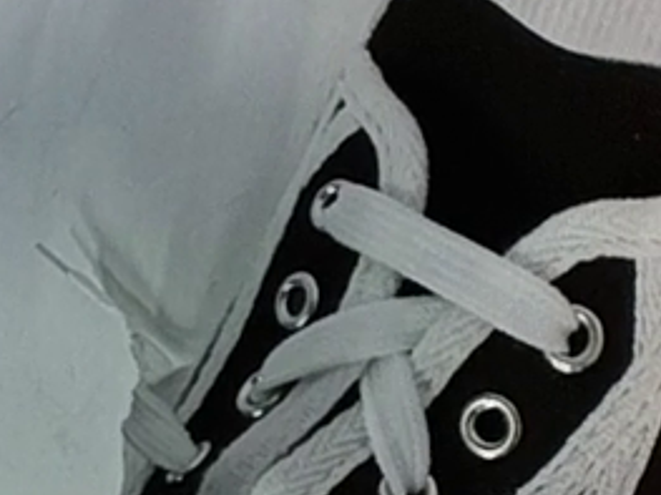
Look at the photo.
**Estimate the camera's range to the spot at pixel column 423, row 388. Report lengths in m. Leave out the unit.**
0.116

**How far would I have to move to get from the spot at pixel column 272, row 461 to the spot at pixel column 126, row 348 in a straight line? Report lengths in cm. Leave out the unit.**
15.5

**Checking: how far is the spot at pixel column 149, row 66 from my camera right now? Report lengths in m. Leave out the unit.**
0.258

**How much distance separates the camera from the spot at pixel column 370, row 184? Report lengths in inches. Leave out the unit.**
5.1

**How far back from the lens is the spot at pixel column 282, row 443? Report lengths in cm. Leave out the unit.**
11.5

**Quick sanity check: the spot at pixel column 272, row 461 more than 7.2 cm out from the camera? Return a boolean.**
True

